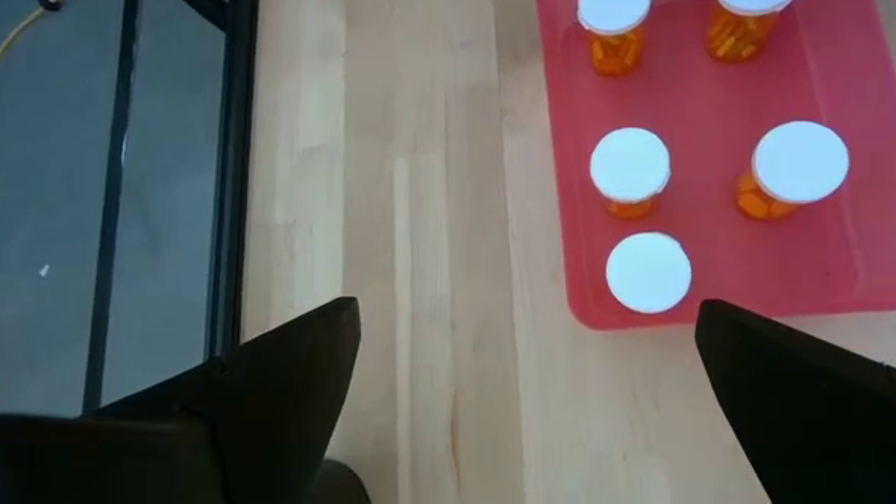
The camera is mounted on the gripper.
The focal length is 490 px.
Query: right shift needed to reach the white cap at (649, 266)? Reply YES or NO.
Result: YES
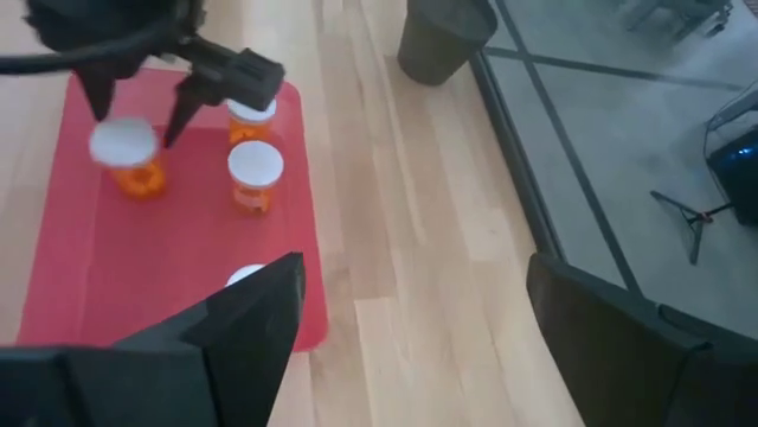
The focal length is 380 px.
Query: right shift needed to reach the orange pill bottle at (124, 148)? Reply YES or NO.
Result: NO
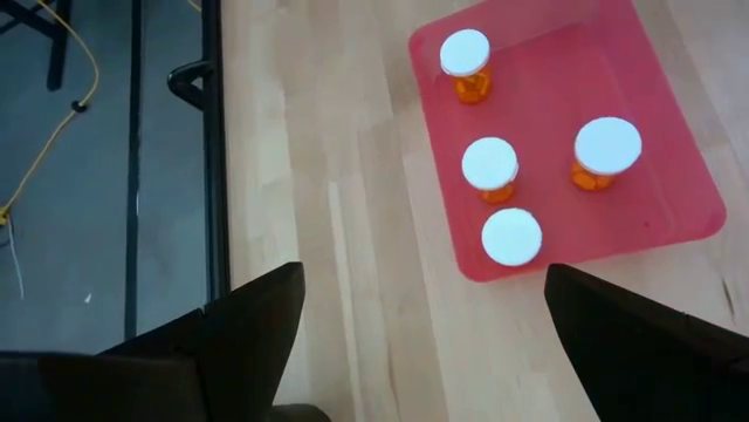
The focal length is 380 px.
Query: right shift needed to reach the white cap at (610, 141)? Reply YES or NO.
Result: YES
